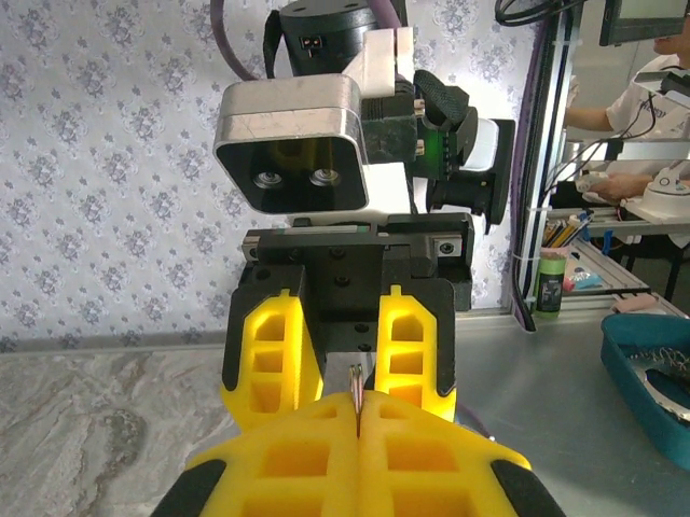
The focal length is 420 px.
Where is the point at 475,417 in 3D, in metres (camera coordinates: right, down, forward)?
(0.164, 0.207, 0.550)

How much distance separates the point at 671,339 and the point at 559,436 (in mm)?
263

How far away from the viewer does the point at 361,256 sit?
0.17 meters

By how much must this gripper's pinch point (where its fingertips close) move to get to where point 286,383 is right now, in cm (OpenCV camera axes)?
(-2.3, 0.6, 4.7)

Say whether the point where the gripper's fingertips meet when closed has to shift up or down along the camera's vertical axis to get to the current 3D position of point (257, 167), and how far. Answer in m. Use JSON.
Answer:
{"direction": "up", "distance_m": 0.062}

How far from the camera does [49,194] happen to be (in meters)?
0.67

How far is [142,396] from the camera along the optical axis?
23.98 inches

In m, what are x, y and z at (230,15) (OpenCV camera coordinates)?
(-0.165, -0.335, 0.576)

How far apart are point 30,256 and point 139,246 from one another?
189mm

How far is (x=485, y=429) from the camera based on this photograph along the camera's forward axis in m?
0.54

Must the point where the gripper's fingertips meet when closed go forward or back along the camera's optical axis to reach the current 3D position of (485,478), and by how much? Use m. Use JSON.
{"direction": "back", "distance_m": 0.034}

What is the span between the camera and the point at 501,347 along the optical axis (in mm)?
687

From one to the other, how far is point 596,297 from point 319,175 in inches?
33.08

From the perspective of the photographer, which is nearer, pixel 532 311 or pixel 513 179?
pixel 513 179

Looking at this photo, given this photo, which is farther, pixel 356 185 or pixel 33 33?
pixel 33 33

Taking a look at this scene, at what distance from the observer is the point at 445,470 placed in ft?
0.23

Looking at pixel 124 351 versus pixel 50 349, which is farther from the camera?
pixel 50 349

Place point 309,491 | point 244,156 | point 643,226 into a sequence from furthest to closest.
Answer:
1. point 643,226
2. point 244,156
3. point 309,491

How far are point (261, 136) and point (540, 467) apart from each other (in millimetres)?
523

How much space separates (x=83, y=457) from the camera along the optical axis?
51.7cm

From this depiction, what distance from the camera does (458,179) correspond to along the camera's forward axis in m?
0.37

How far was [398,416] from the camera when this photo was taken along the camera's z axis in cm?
7.9

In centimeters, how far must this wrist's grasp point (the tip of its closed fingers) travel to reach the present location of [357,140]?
7.1

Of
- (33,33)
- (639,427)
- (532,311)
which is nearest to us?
(639,427)

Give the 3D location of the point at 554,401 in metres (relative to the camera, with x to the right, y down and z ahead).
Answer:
(0.280, 0.194, 0.574)

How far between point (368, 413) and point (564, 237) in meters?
0.76

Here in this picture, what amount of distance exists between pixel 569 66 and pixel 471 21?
0.15 meters
